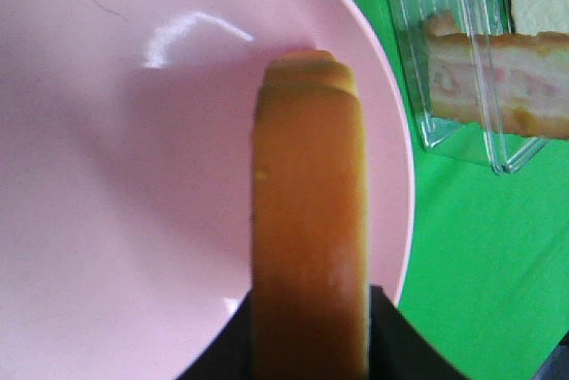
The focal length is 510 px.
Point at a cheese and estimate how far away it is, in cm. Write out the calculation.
Pixel: (309, 284)
Edges: (252, 255), (366, 255)
Size in pixels = 366 - 252 = 114 px
True size ≈ 1.7 cm
Distance = focal length * true size / size in pixels = 510 * 1.7 / 114 = 7.6 cm
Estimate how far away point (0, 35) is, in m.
0.14
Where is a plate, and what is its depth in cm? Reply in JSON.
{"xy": [124, 69], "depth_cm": 16.2}
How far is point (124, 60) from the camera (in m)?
0.16
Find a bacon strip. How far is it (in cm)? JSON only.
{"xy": [553, 93], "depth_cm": 19.7}
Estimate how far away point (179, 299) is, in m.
0.19
